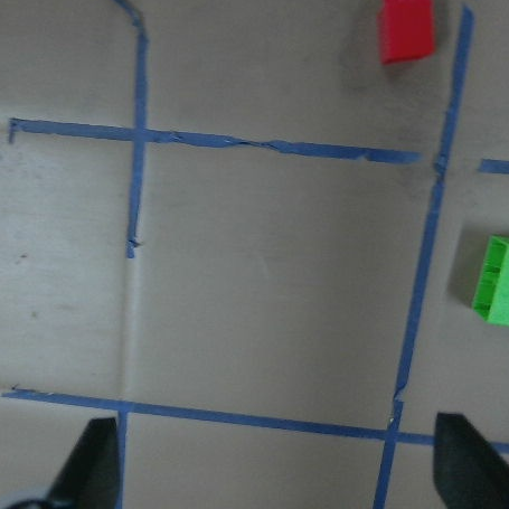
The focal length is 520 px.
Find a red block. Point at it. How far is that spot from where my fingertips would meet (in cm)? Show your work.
Where the fingertips would meet: at (273, 427), depth ≈ 16.0 cm
Red block: at (405, 19), depth ≈ 35.6 cm
Ahead = object depth − fingertip depth = 35.6 − 16.0 = 19.6 cm
Right of the fingertips ≈ 10.5 cm
Down from the fingertips ≈ -20.9 cm
Straight-line distance = √(ahead² + right² + down²) = √(19.6² + 10.5² + (-20.9)²) = 30.5 cm
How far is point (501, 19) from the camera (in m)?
0.380
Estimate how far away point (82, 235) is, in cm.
43.8
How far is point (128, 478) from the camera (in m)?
0.487
